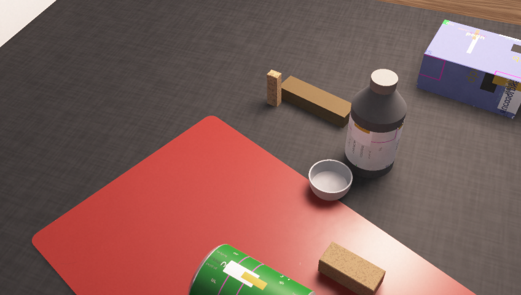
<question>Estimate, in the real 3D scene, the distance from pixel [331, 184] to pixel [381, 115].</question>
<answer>113mm</answer>
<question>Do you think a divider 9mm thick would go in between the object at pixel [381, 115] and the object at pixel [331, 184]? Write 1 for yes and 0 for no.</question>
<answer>1</answer>
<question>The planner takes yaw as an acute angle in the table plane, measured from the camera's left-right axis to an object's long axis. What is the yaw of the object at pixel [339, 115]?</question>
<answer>37 deg</answer>
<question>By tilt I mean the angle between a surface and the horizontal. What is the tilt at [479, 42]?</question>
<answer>0 deg</answer>
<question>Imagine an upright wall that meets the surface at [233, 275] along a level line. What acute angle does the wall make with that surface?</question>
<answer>87 deg</answer>
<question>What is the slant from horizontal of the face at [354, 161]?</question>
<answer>90 deg</answer>
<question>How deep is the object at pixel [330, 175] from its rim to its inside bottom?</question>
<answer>17mm</answer>
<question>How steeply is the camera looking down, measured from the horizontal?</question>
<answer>47 deg</answer>
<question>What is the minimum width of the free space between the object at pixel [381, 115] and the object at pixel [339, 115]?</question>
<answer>32mm</answer>
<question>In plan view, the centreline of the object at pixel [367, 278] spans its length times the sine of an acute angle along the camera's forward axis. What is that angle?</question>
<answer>35 deg</answer>
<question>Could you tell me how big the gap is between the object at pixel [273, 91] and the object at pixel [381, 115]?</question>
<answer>126mm</answer>
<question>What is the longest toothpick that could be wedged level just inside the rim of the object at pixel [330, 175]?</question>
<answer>50mm</answer>
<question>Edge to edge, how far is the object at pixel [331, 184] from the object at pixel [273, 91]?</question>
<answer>137mm</answer>
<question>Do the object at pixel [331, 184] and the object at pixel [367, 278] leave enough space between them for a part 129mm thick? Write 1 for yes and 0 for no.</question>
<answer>0</answer>
